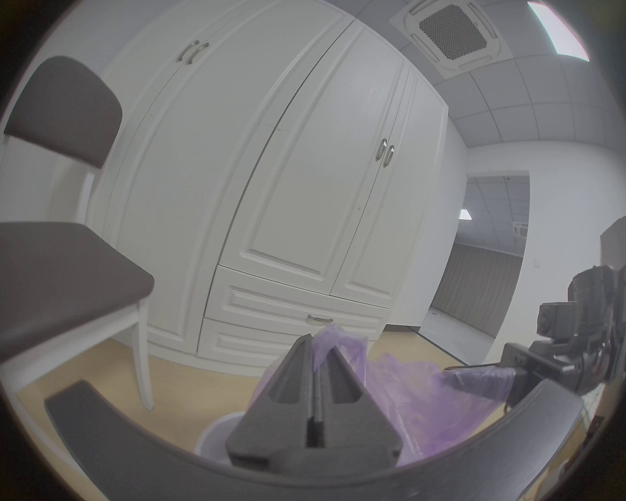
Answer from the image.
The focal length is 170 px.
Q1. please estimate depth for the spot at pixel column 186, row 374
Answer in cm.
A1. 43.6

Q2. If you measured from the camera, would the spot at pixel column 358, row 310 or the spot at pixel column 327, row 246 be closer?
A2. spot at pixel column 327, row 246

Q3. camera to the spot at pixel column 335, row 260 distance pls
Answer in cm.
A3. 59.9

Q4. Tell me the distance from the camera to the spot at pixel column 251, row 262. Answer in cm.
A4. 49.0

Q5. What distance is the spot at pixel column 436, row 348 from the camera at, in cm?
A5. 159.8

Q6. i need the depth for the spot at pixel column 409, row 227
Answer in cm.
A6. 71.6

